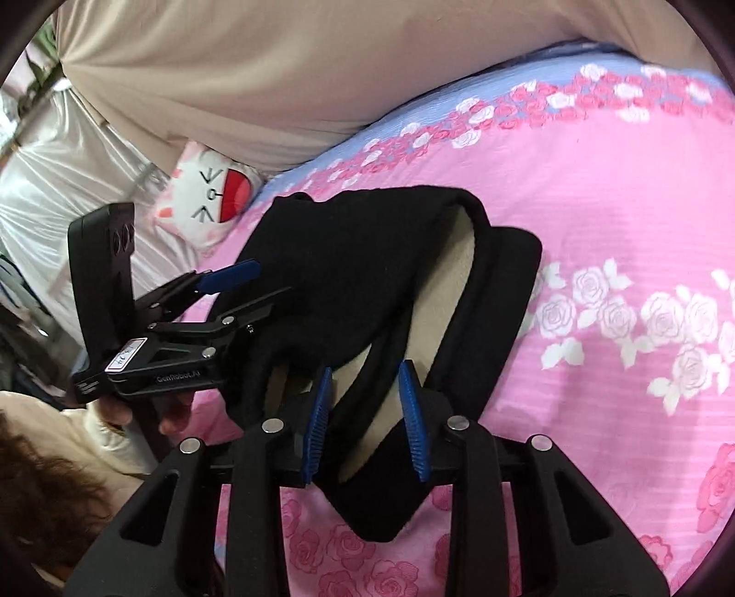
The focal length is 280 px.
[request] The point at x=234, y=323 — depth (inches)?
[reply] Approx. 5.5 inches.
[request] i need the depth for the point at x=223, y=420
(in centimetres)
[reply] Approx. 24.4 centimetres.
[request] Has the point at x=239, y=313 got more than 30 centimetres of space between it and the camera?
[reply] Nope.
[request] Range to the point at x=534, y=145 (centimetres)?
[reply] Approx. 18.6 centimetres.
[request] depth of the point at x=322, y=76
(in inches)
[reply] Approx. 13.4 inches.
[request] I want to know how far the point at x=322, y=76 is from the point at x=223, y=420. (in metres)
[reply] Approx. 0.491 metres.
